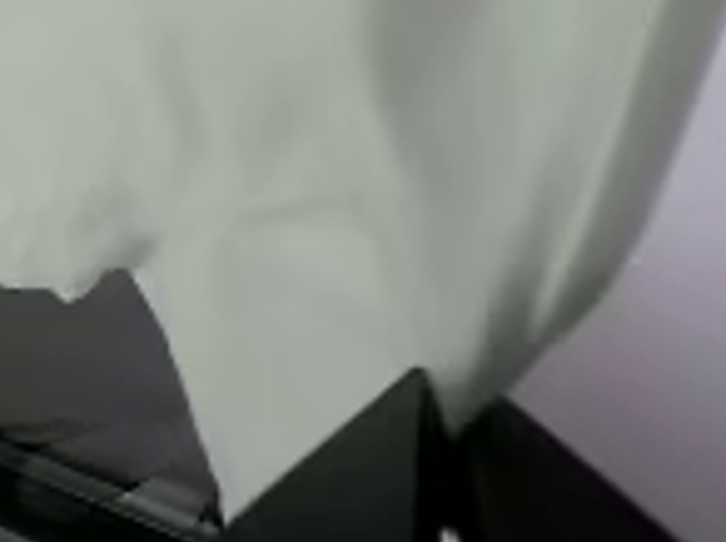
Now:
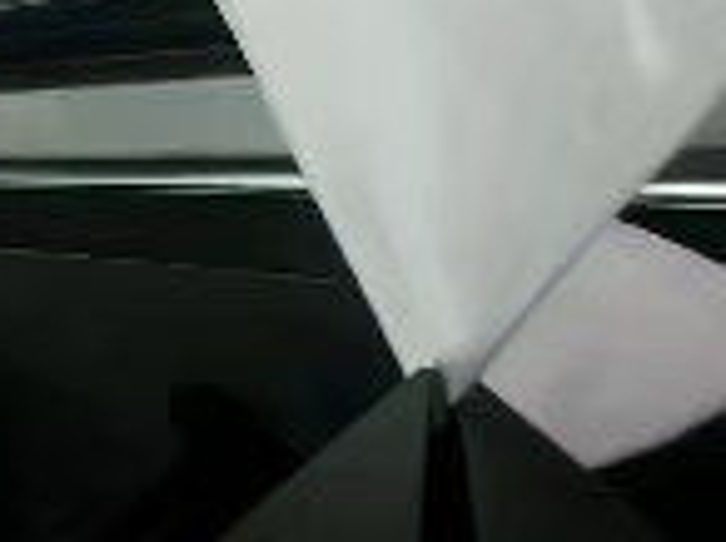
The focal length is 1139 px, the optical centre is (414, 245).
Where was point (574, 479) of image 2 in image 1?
on the gripper
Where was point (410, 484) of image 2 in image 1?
on the gripper
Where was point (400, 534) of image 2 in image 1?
on the gripper
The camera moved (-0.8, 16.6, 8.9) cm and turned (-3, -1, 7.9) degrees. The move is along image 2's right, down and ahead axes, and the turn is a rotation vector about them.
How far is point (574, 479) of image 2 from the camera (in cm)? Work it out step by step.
Same point in image 1: it moves with the camera, so can't triangulate
Depth: about 12.6 cm
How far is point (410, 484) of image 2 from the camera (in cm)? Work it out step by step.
Same point in image 1: it moves with the camera, so can't triangulate
Depth: about 12.4 cm
